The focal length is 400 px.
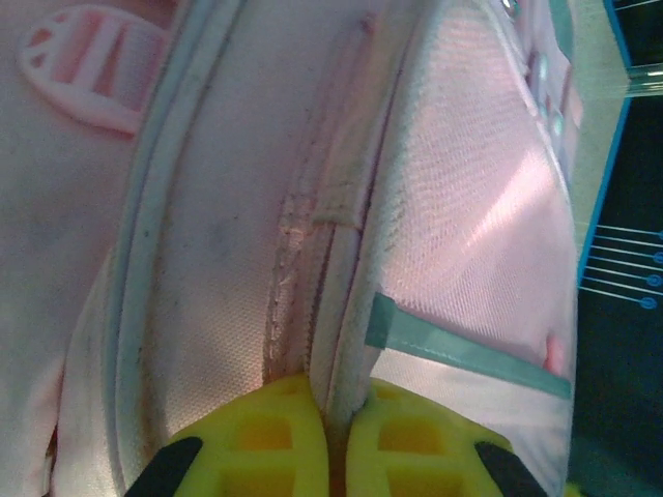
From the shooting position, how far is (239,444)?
0.064 m

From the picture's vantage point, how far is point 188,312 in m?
0.096

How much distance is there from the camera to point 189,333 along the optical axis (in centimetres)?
9.6

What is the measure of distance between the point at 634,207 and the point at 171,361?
2.598 feet

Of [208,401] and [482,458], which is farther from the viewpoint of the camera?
[208,401]

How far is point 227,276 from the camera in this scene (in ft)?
0.316

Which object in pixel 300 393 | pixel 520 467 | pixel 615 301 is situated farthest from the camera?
pixel 615 301

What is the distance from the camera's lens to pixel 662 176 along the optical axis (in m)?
0.648

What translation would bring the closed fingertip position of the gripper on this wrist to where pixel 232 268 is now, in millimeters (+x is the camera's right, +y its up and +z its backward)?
(-25, 29, -3)

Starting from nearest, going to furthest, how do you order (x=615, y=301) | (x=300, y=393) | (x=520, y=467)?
(x=520, y=467) < (x=300, y=393) < (x=615, y=301)

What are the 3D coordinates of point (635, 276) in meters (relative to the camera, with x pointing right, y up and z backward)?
(0.490, -0.047, -0.642)

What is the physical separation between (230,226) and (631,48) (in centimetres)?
79.6

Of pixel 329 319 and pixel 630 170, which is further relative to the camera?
pixel 630 170

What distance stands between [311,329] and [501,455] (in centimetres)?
4.0

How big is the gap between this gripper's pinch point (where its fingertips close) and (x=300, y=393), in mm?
17

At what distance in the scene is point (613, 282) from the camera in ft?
2.170

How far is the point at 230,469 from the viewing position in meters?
0.057

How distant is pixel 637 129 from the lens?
68.5cm

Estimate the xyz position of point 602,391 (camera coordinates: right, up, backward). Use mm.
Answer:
(435, -231, -640)

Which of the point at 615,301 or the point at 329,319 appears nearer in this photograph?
the point at 329,319

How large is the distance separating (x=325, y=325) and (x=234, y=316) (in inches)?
1.17

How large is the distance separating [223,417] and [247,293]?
0.032 m

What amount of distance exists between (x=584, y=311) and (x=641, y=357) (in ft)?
0.333

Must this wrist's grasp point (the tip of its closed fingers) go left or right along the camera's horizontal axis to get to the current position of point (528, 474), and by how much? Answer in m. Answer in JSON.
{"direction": "right", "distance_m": 0.026}

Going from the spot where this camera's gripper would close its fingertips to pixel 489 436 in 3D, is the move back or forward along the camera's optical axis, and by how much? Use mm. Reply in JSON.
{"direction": "back", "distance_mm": 30}

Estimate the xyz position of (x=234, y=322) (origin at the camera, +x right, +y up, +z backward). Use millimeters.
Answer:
(-23, -18, -96)

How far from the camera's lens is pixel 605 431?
2.059 ft
